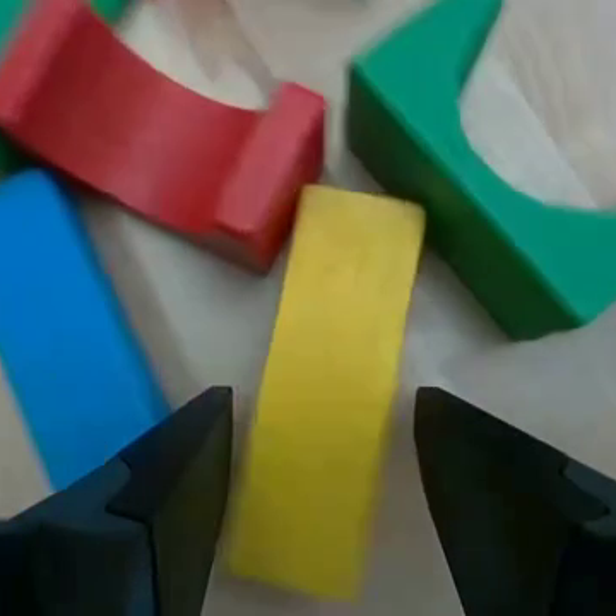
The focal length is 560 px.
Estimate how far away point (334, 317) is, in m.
0.106
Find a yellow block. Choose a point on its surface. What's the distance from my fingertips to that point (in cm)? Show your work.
Where the fingertips would meet: pixel (328, 405), depth ≈ 10.9 cm
Yellow block: pixel (305, 505), depth ≈ 10.2 cm
Ahead = object depth - fingertip depth = 10.2 - 10.9 = -0.7 cm
Right of the fingertips ≈ -0.5 cm
Down from the fingertips ≈ 1.7 cm
Distance = √(ahead² + right² + down²) = √((-0.7)² + (-0.5)² + 1.7²) = 1.9 cm
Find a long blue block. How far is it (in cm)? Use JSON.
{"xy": [91, 402], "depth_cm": 11.1}
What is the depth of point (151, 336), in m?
0.127
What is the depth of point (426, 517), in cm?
11.5
